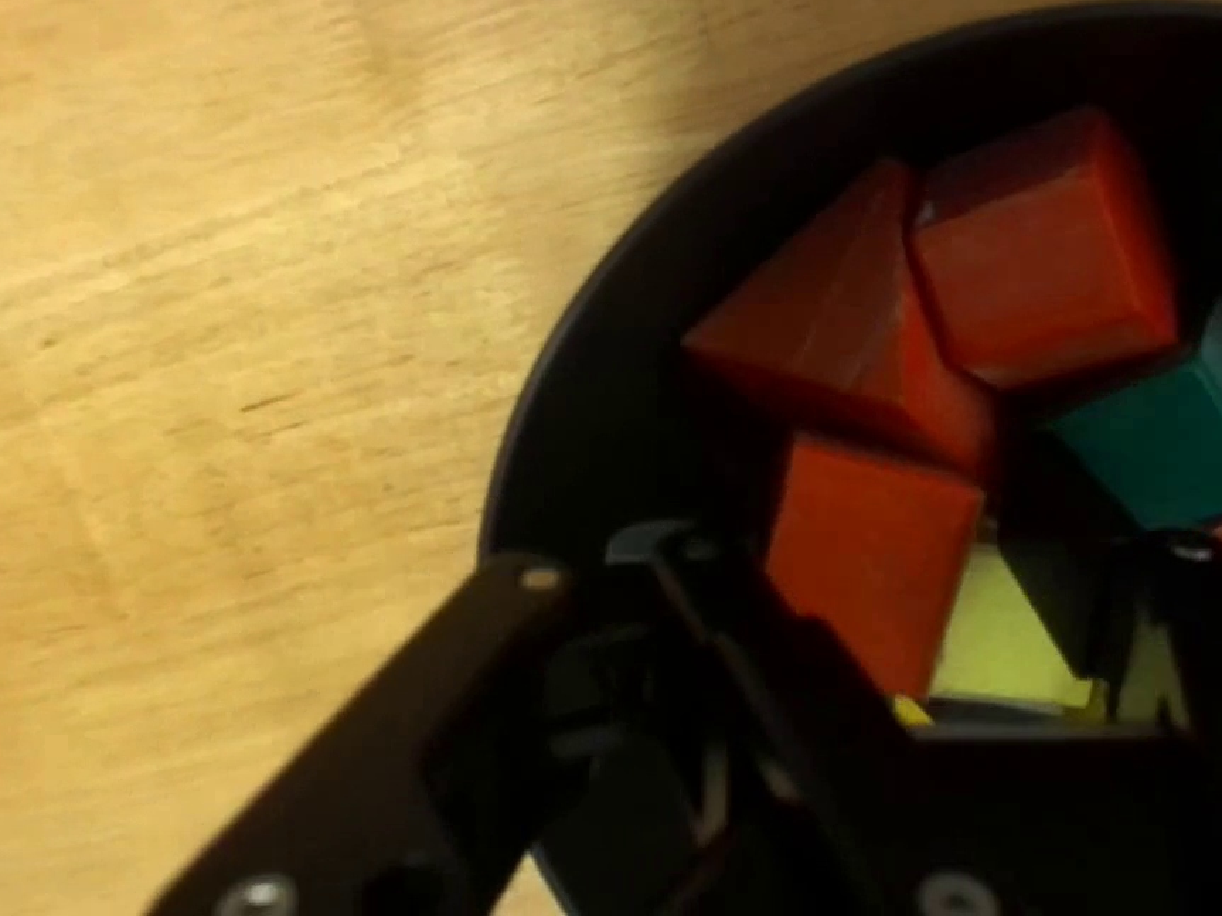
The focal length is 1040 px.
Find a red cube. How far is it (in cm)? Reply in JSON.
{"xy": [1051, 266], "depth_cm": 14.3}
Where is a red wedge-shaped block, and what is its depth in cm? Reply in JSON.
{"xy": [837, 300], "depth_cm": 15.0}
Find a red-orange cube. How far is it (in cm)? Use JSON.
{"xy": [880, 542], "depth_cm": 14.7}
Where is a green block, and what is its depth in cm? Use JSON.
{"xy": [1184, 443], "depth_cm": 15.0}
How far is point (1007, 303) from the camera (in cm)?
14.7
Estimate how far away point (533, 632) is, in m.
0.107
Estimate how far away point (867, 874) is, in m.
0.070
